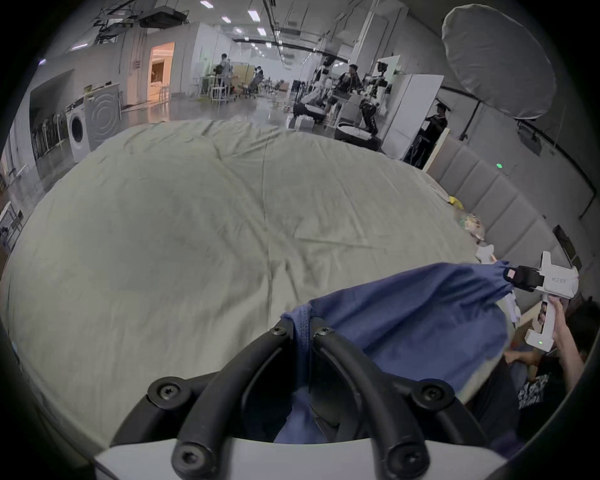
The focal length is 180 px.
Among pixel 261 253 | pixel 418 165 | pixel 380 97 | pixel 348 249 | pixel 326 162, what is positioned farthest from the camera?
pixel 418 165

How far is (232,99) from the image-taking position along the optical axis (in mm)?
3968

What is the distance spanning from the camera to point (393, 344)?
19.2cm

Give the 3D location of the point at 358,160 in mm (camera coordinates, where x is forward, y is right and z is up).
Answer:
(704, 250, 341)

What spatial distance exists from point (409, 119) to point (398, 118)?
39.2 centimetres

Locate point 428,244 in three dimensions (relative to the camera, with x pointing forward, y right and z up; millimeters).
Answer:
(416, 354, -12)

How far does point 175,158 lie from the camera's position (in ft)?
1.290

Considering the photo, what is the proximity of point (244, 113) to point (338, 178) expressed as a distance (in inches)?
142.83

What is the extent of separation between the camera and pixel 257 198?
0.351 m

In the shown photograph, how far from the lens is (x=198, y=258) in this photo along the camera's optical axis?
23.2cm

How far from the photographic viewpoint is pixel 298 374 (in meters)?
0.082

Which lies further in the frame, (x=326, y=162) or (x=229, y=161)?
(x=326, y=162)

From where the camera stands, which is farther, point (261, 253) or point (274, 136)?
point (274, 136)

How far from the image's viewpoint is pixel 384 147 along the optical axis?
9.530 feet

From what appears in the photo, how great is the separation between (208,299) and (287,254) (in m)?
0.134

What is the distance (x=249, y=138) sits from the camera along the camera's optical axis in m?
0.587

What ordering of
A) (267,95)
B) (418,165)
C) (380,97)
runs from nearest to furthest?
(380,97) → (418,165) → (267,95)

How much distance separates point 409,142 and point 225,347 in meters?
3.117

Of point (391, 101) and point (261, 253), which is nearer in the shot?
point (261, 253)

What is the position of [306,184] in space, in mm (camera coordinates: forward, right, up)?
(437, 16, 137)

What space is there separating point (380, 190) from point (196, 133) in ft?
2.325

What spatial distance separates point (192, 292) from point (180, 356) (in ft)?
0.270

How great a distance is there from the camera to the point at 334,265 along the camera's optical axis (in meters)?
0.288
